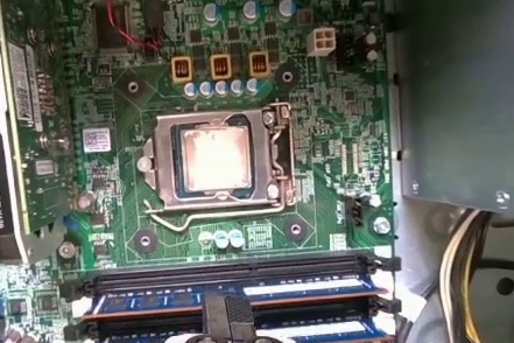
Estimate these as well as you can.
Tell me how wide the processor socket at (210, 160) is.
about 4.6 cm
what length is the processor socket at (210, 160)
about 7.5 cm
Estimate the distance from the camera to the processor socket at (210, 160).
about 22.1 cm
